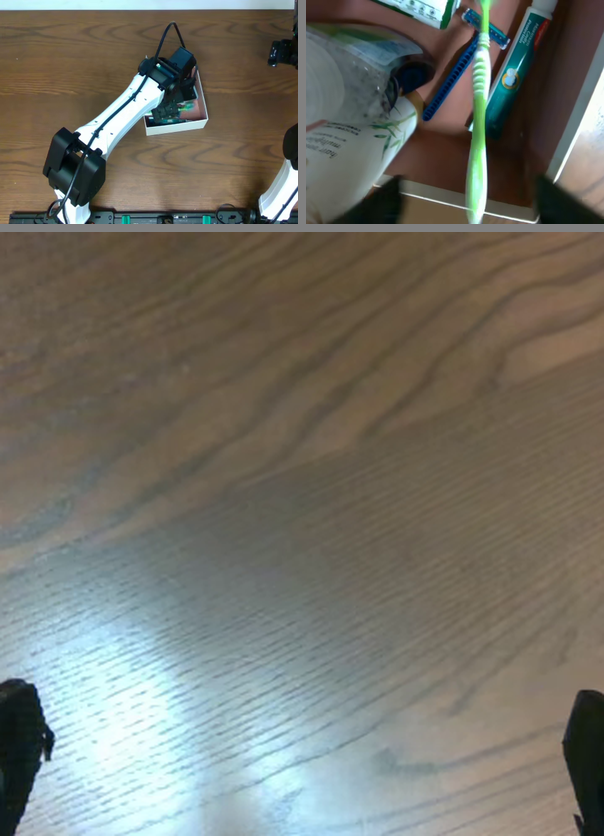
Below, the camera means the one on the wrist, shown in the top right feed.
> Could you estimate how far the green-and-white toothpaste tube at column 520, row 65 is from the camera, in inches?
6.5
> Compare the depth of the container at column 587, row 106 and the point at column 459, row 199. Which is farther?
point at column 459, row 199
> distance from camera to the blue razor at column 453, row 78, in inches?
7.6
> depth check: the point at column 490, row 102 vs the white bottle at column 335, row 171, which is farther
point at column 490, row 102
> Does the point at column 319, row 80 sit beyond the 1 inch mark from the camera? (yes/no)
Yes
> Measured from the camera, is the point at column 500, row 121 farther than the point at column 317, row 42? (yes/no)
Yes
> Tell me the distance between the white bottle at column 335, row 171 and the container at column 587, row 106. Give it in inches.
5.2
